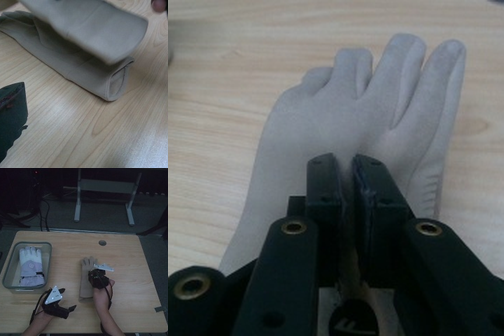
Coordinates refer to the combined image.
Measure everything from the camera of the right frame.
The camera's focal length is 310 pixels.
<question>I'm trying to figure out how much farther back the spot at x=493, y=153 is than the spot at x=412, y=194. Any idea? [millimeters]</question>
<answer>Roughly 53 mm.</answer>
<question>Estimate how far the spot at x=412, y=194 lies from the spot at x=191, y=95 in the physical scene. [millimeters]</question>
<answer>Roughly 211 mm.</answer>
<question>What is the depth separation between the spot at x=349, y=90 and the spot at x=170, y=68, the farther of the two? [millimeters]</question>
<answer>Roughly 124 mm.</answer>
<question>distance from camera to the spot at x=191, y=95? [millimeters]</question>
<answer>Roughly 256 mm.</answer>
